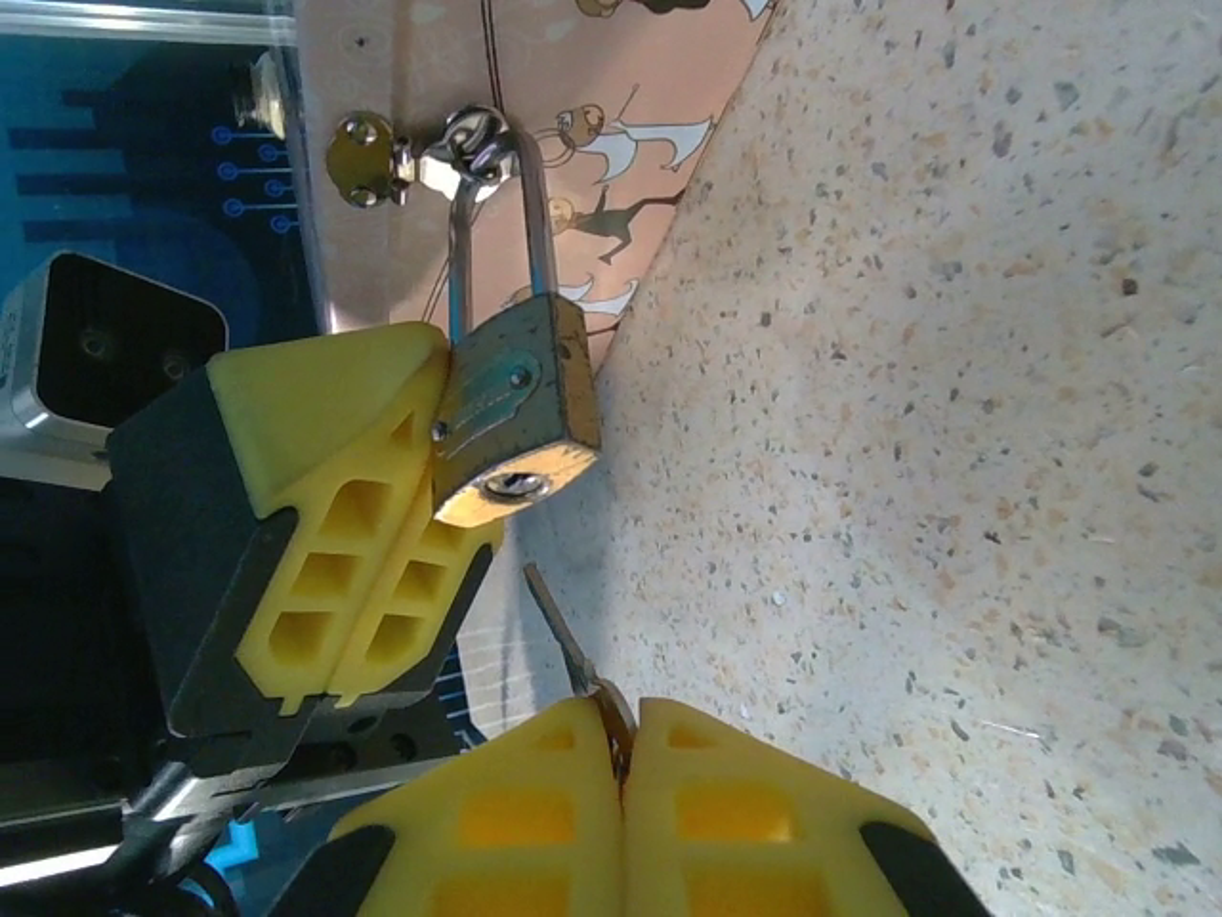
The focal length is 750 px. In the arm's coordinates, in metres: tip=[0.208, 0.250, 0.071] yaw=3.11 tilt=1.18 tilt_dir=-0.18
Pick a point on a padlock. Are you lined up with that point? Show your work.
Padlock: pixel (512, 411)
Where the gripper would land, going straight down: (997, 637)
Error right in the image: about -0.029 m
Error up in the image: about 0.037 m
Image right, in the arm's axes = (cos(yaw), sin(yaw)) = (cos(3.11), sin(3.11)) = (-1.000, 0.032)
Image up, in the arm's axes = (-sin(yaw), cos(yaw)) = (-0.032, -1.000)
Move = error right * image right + error up * image up = -0.029 * (-1.000, 0.032) + 0.037 * (-0.032, -1.000) = (0.028, -0.038) m
Goal = tip + move = (0.208, 0.250) + (0.028, -0.038) = (0.236, 0.212) m
Length of the move = sqrt(0.028^2 + (-0.038)^2) = 0.047 m
Lined up (within 0.02 m)? 0.047 >= 0.02, so no
